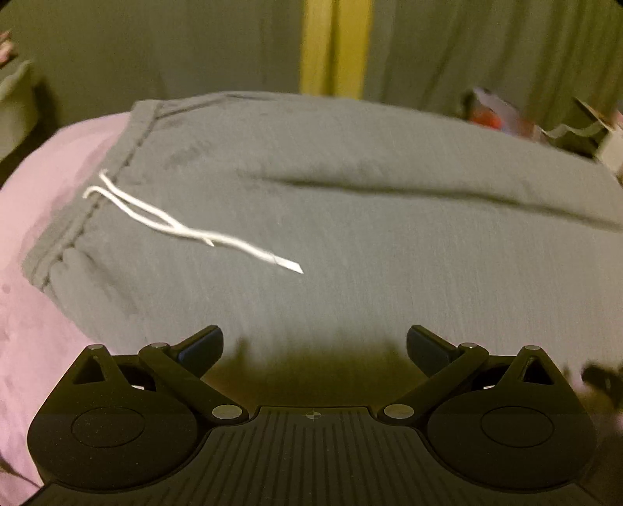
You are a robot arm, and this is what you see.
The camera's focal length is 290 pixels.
Input: I'd like to know which is nearer the camera: pixel (335, 321) or pixel (426, 363).
Output: pixel (426, 363)
Input: Which of these two is further from the camera: pixel (402, 304), pixel (206, 157)?
Output: pixel (206, 157)
Input: Is it the case that pixel (261, 13) lies farther from the camera than pixel (240, 268)? Return a boolean.
Output: True
